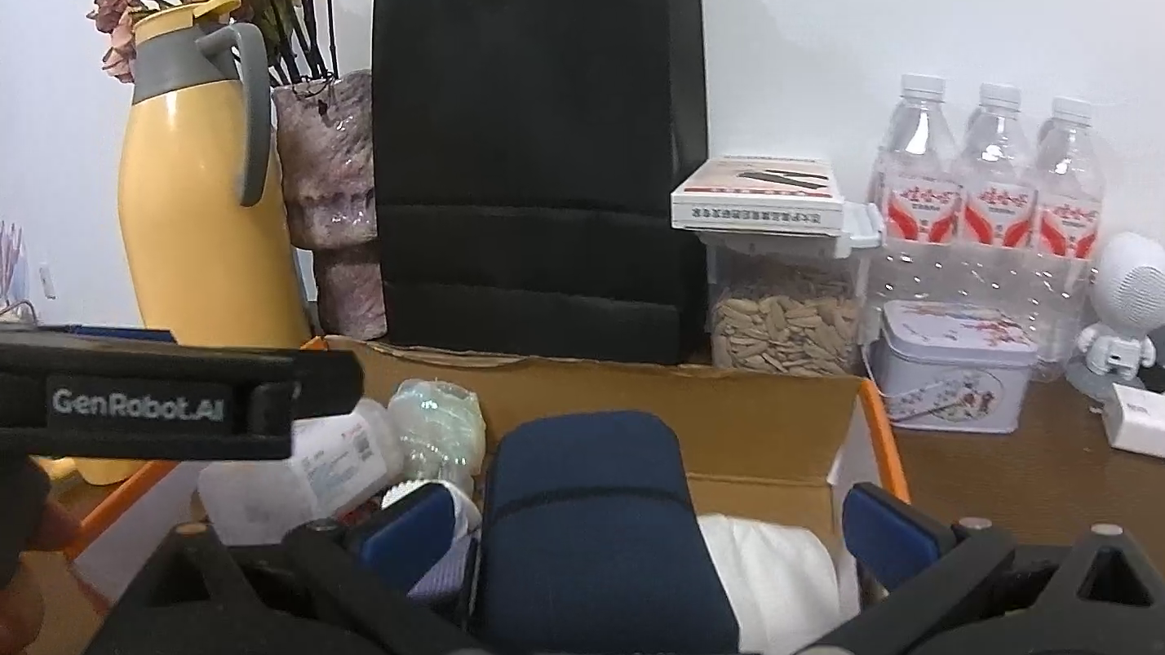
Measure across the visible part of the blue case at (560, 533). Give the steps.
True size ≈ 6.6 cm
Opposite edges: (482, 533), (702, 533)
Size in the image = 702 - 482 = 220 px
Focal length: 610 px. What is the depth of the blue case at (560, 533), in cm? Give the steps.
Depth = focal length × true size / size in the image = 610 × 6.6 / 220 = 18.3 cm
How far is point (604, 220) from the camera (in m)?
0.400
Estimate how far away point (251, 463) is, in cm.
20.8
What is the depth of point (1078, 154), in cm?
35.9
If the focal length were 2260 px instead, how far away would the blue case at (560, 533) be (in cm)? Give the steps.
Depth = focal length × true size / size in the image = 2260 × 6.6 / 220 = 67.8 cm
